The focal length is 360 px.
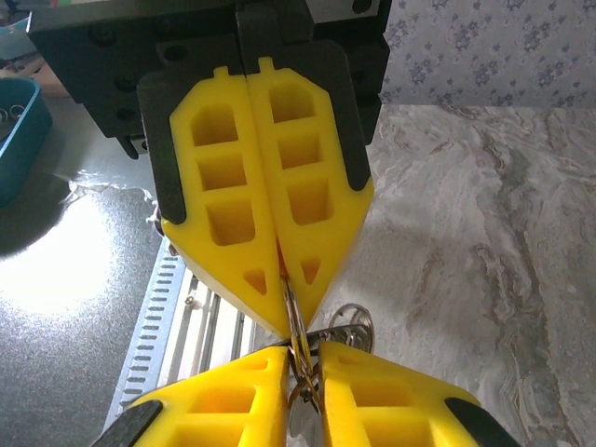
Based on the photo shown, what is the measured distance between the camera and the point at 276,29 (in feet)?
0.299

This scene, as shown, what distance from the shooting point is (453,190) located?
0.514m

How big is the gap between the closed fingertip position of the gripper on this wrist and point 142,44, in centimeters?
9.5

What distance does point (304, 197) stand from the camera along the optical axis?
9.0cm

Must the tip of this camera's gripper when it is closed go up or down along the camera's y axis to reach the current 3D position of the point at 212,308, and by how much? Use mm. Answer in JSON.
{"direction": "down", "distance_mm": 59}

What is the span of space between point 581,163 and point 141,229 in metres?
0.647

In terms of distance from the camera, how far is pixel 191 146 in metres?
0.086

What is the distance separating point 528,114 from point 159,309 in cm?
65.8

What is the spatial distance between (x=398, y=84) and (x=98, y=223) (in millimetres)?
553

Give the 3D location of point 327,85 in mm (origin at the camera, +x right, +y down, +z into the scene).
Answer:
(7, -35, 90)

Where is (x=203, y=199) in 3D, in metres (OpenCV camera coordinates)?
(-0.022, -0.006, 0.084)

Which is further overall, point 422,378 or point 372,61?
point 372,61

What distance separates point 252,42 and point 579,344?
45.4 cm

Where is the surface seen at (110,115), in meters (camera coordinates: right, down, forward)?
(-0.060, -0.035, 0.115)

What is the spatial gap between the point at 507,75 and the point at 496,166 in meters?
0.227

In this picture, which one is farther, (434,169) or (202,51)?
(434,169)

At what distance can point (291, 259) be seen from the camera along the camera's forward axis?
8.5cm

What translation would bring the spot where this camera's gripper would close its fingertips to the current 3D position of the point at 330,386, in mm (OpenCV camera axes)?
(5, -4, -24)

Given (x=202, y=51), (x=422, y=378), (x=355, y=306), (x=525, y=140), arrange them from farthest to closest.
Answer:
(x=525, y=140) → (x=355, y=306) → (x=202, y=51) → (x=422, y=378)

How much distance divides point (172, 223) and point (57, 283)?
43.4 centimetres

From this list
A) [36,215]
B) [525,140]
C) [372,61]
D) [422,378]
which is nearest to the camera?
[422,378]

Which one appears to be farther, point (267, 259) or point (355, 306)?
point (355, 306)

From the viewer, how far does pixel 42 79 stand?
2.131 feet

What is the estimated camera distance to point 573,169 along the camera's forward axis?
53.9 centimetres

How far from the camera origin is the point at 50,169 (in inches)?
21.25

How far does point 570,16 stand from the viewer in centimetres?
57.1

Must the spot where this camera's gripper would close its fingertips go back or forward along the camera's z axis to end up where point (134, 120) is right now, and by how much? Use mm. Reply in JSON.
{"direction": "forward", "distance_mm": 27}
